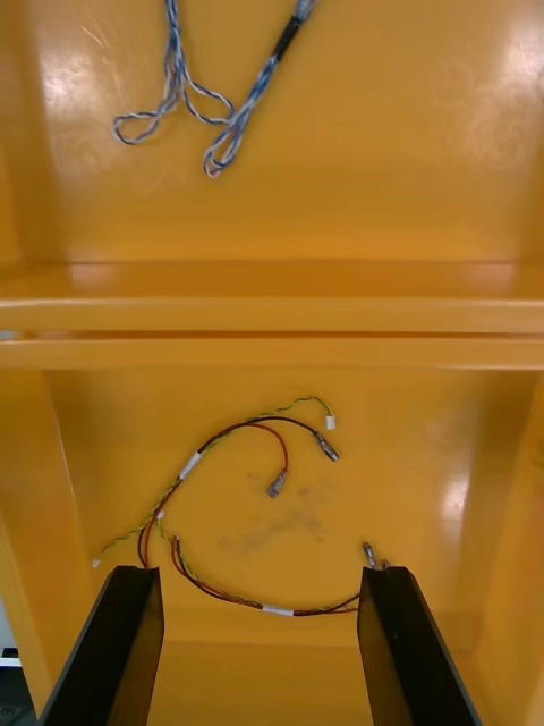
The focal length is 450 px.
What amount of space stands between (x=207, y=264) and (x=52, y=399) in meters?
0.135

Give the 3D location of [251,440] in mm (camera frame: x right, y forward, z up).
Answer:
(-7, 288, -50)

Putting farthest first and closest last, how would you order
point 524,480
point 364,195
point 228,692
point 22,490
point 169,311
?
point 228,692 → point 524,480 → point 22,490 → point 364,195 → point 169,311

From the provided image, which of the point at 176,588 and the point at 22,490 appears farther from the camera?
the point at 176,588

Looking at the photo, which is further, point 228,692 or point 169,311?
point 228,692

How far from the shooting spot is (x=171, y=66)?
209mm

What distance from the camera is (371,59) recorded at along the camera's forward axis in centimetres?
20.7

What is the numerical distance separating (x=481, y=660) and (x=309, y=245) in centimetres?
33.9

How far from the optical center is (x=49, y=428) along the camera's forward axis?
11.19 inches

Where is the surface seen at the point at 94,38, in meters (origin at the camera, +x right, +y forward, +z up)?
(-0.079, 0.208, 0.153)

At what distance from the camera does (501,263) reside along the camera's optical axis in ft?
0.789

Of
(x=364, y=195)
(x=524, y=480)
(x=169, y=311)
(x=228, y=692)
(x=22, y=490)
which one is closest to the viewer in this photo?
(x=169, y=311)

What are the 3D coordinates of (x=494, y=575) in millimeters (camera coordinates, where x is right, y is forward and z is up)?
(168, 320, -154)

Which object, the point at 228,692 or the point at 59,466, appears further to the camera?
the point at 228,692

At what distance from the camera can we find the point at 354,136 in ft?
0.722

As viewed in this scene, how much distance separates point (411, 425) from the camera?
280 mm

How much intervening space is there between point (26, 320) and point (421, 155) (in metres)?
0.204

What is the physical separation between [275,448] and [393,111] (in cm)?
20.0

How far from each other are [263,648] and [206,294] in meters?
0.306

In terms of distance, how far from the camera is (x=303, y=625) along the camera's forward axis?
0.348m

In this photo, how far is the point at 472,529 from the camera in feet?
1.011

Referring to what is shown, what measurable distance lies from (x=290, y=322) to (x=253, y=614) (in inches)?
10.37

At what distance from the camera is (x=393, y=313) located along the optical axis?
189 mm
